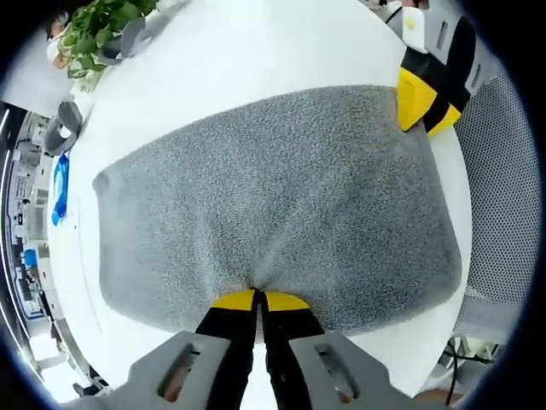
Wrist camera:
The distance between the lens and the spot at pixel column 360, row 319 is 4 in.
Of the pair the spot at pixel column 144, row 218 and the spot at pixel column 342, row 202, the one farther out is the spot at pixel column 144, row 218.
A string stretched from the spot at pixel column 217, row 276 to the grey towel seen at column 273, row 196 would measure 3 in.
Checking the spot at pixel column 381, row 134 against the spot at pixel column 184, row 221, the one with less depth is the spot at pixel column 381, row 134.
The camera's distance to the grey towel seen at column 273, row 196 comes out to 5 in.
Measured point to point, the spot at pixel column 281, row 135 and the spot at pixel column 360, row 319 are 6 in apart.
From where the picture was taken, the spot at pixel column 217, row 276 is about 5 in away.
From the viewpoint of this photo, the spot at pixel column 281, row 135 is 5 in away.
